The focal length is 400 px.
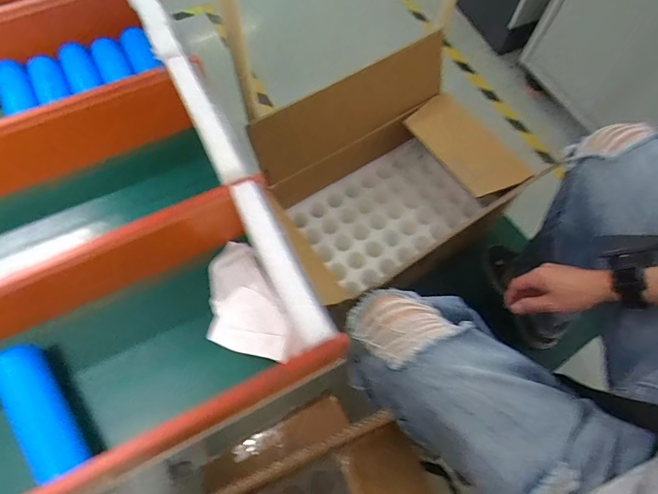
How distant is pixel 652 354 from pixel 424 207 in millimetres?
521

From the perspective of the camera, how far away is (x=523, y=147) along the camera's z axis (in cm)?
132.0

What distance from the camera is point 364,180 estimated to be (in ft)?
3.193

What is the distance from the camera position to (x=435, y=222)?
3.032 ft

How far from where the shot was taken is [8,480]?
0.356 m

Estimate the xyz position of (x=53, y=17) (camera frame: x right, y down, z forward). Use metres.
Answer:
(-0.392, -0.327, 0.564)

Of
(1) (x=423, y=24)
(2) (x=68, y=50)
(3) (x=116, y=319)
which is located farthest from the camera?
(1) (x=423, y=24)

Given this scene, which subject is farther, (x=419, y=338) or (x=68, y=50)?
(x=68, y=50)

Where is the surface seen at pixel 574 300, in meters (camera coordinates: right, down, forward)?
(0.332, 0.072, 0.536)

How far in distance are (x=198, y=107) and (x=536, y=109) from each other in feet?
4.124

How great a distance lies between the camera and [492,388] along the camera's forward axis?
461mm

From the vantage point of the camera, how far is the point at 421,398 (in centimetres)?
46.2

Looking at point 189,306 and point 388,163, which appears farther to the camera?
point 388,163

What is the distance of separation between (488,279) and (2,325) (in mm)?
929

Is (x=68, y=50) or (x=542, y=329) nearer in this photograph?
(x=68, y=50)

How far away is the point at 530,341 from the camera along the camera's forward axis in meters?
0.902

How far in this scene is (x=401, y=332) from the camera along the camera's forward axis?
483 millimetres

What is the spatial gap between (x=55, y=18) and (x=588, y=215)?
81.4cm

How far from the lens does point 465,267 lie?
1.000 metres

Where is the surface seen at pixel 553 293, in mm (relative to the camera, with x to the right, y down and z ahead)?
(315, 65, 555)

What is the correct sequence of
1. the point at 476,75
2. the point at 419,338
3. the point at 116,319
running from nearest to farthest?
the point at 116,319
the point at 419,338
the point at 476,75

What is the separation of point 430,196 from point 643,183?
1.479ft

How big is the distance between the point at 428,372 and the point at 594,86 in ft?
3.655
